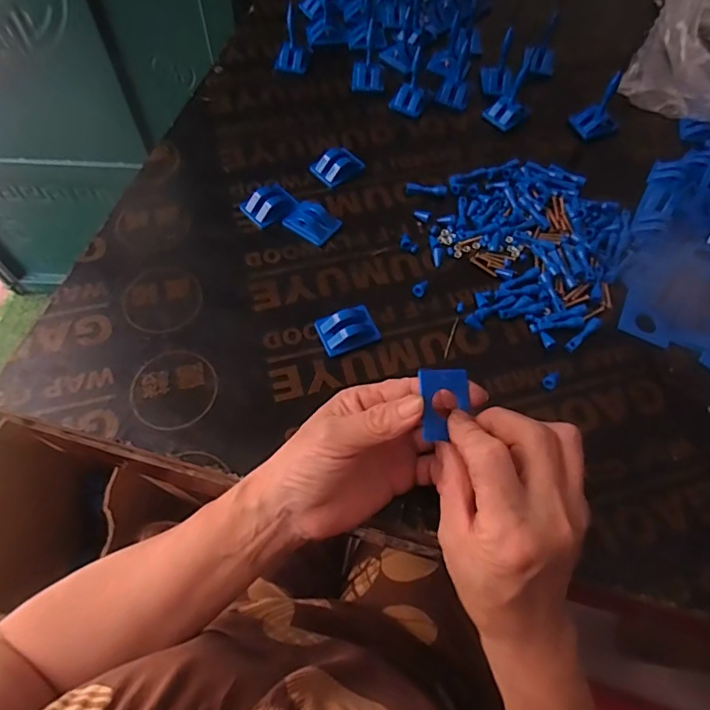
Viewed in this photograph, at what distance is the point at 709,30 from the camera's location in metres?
0.57

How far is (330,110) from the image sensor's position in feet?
1.72

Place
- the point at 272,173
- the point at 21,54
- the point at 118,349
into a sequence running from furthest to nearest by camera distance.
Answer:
the point at 21,54
the point at 272,173
the point at 118,349

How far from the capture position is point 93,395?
36.3cm

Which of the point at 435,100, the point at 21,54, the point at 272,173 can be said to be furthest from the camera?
the point at 21,54

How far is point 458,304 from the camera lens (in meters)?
0.41

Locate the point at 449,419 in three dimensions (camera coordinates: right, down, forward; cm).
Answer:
(5.3, 3.6, 27.9)

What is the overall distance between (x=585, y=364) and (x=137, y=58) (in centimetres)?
83.0

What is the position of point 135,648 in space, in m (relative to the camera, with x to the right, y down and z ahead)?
(-0.135, 0.180, 0.305)

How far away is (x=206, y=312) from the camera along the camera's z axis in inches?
15.83

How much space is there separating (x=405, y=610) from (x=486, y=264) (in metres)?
0.34

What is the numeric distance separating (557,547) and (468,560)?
0.151ft

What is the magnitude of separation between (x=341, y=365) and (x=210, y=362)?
0.330 ft

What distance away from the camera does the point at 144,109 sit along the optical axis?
868mm

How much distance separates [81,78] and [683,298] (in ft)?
3.10

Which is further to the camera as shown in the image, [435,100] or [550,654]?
[435,100]

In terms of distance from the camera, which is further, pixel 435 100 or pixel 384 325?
pixel 435 100

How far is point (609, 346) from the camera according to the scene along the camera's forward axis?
0.40m

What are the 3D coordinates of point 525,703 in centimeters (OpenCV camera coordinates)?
(9.1, 18.7, 26.7)

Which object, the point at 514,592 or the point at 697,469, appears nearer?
the point at 514,592

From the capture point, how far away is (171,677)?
0.25 m

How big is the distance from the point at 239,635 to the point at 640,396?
0.35 metres

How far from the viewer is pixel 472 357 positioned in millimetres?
392
